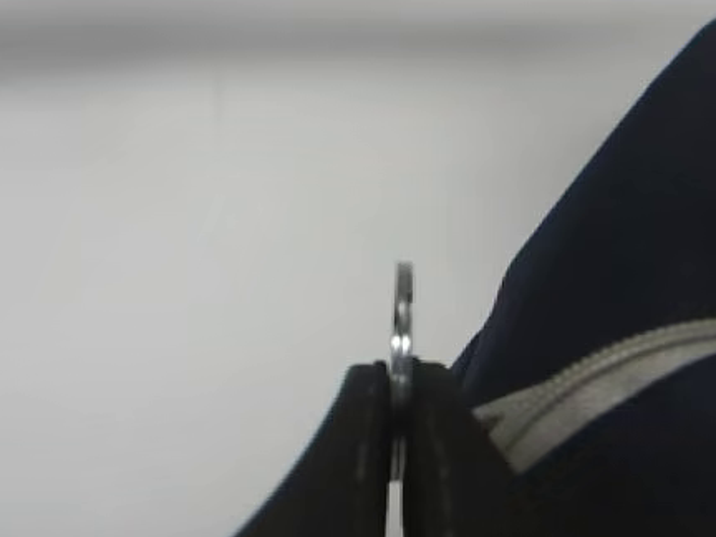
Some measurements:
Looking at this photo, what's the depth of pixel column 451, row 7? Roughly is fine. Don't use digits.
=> fifty-two centimetres
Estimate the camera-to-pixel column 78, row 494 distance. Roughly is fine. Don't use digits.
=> thirty-one centimetres
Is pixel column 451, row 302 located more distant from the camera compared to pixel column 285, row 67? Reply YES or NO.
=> NO
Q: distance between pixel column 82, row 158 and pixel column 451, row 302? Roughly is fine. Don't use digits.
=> twenty centimetres
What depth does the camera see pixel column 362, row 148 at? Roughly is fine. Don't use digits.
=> forty-three centimetres
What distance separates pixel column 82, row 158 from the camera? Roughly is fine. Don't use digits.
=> forty-two centimetres
